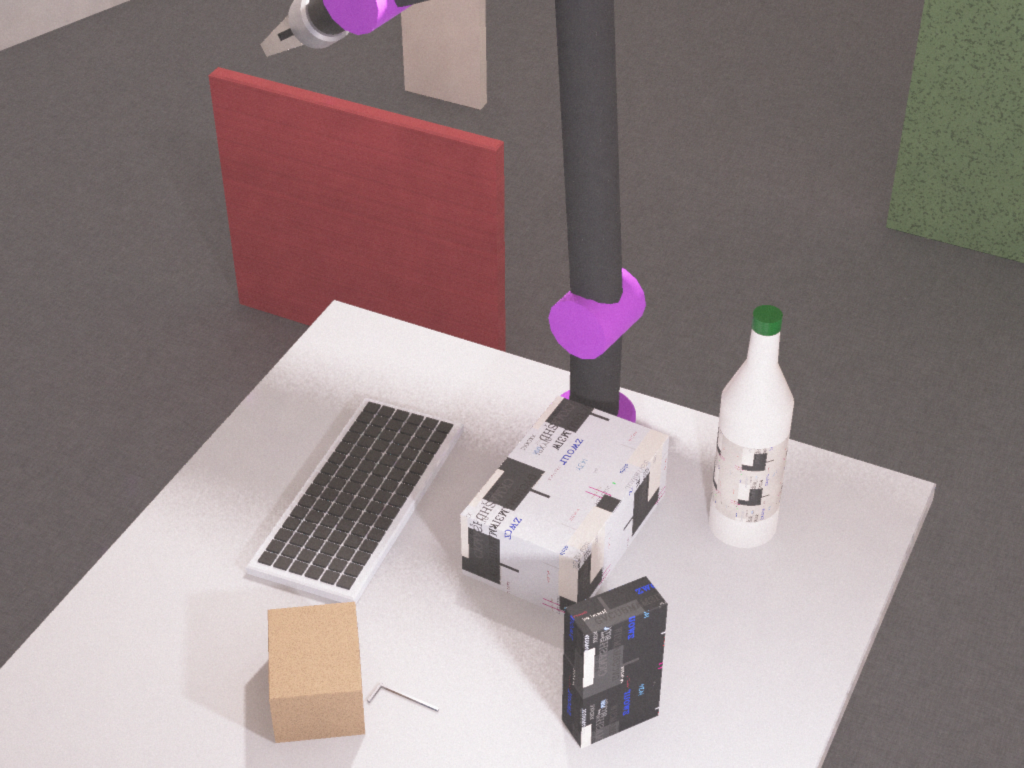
camera depth of point (494, 590) - 1.85 m
range to the box @ (613, 661) - 1.63 m
the keyboard @ (356, 501) depth (from camera) - 1.93 m
the hex key @ (401, 694) distance from lens - 1.74 m
direct distance point (220, 658)–the box @ (613, 661) - 0.43 m
point (570, 157) distance to camera - 1.78 m
point (33, 721) camera range - 1.72 m
